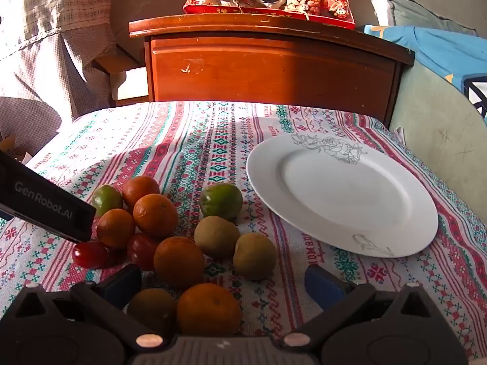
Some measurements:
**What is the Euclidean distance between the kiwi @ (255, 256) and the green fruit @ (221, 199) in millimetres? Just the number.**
54

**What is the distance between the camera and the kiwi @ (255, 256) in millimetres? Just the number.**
141

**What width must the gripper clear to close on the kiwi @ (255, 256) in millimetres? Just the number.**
26

